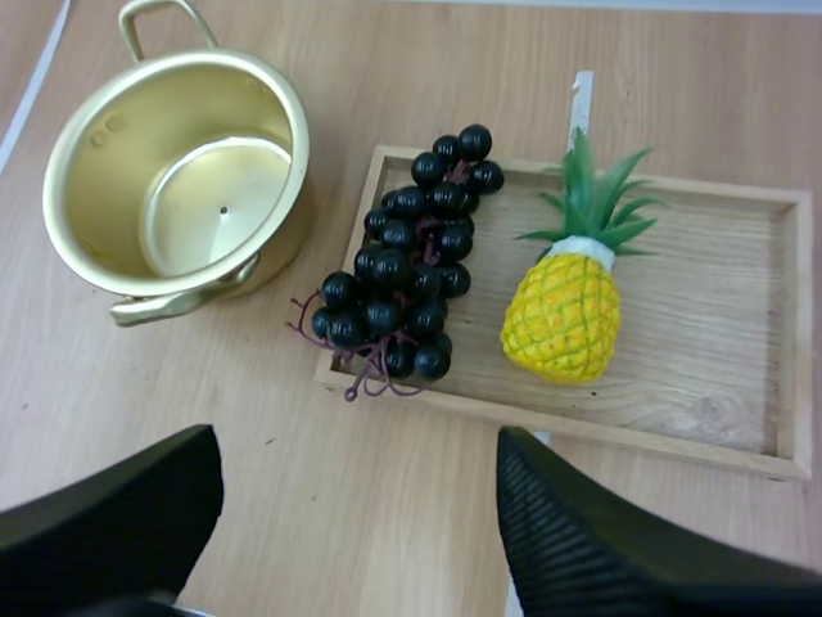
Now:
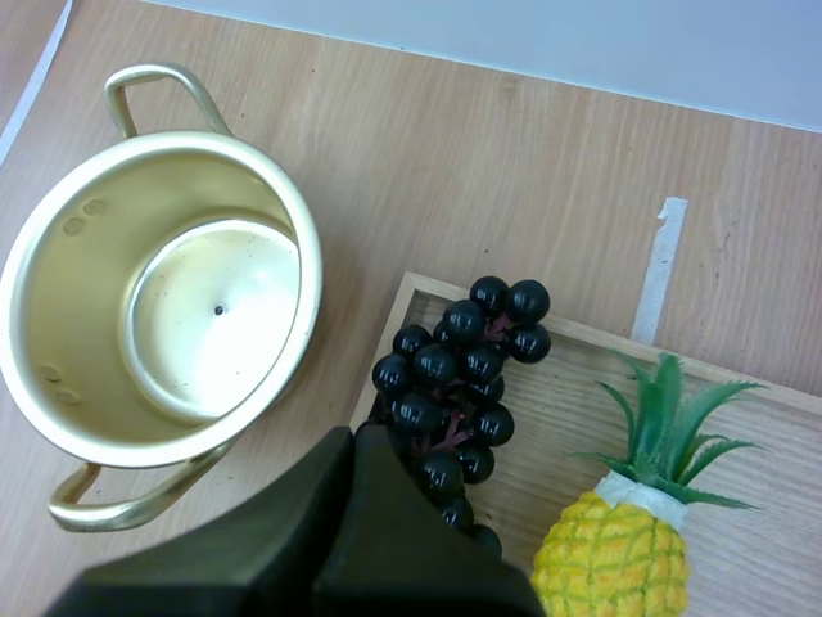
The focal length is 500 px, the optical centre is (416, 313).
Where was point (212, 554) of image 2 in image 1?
on the gripper
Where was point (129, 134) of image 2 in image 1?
[139, 59]
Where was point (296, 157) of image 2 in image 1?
hidden
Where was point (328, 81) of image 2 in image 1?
[295, 27]
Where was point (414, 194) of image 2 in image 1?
[376, 99]
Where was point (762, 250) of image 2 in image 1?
[656, 97]
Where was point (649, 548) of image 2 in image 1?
[582, 271]
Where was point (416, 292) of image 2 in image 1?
[386, 158]
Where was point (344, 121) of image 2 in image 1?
[313, 54]
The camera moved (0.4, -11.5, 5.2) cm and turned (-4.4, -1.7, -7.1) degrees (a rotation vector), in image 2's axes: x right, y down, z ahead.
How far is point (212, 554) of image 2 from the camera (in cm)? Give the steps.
Same point in image 1: it moves with the camera, so can't triangulate
Estimated depth ≈ 5.7 cm
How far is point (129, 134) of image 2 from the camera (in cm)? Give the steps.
Same point in image 1: (139, 59)
Lens distortion: small
Without the rotation = (139, 59) rotated by (4.4, 1.7, 7.1) degrees = (183, -20)
Shift in y = -20 - 134 = -154 px
Pixels from centre = -20 - 313 = -333 px
Depth = (focal length · move down - pixels from centre · move ahead) / shift = (500 · (-11.5) - (-333) · 5.2) / (-154) = (-5750 - (-1731.6)) / (-154) = -4018.4 / (-154) = 26.1 cm
